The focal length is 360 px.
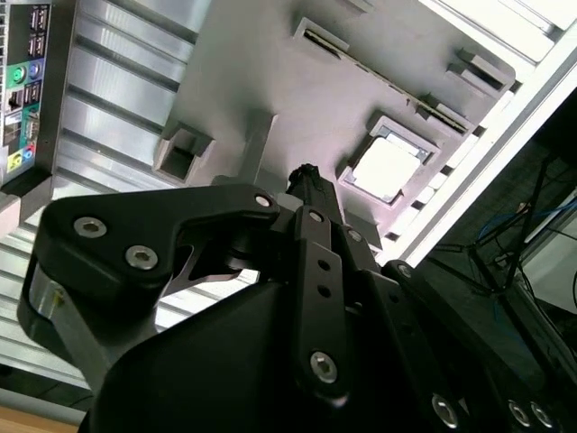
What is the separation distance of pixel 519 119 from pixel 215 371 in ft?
1.033

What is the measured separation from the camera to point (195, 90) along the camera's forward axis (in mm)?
276

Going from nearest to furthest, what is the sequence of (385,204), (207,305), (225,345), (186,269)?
1. (225,345)
2. (186,269)
3. (385,204)
4. (207,305)

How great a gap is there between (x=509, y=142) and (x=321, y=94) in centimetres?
16.2

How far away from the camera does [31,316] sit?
83 mm

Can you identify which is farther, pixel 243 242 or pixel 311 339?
pixel 243 242

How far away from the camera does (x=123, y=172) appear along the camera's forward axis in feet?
1.052

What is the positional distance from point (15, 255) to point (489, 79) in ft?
1.530

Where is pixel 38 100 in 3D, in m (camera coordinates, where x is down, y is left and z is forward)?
(-0.086, 0.189, 0.268)

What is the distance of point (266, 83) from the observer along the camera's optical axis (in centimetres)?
27.0

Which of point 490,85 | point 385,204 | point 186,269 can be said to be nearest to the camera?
point 186,269

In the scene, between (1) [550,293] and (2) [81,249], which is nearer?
(2) [81,249]

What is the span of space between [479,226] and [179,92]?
130.6 cm

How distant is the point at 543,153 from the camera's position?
1.154 metres

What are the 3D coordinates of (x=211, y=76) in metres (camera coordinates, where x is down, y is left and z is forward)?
(-0.104, 0.057, 0.269)

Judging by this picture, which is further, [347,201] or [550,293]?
[550,293]

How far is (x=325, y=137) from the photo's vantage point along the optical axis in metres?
0.290

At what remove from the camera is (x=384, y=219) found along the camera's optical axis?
33.0cm

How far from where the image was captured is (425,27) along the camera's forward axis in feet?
0.807

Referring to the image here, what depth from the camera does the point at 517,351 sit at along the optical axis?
5.476ft

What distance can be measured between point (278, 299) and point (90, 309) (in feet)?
0.133

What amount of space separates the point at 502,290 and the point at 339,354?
3.702 ft

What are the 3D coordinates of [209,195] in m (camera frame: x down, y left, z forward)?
(-0.005, 0.023, 0.106)
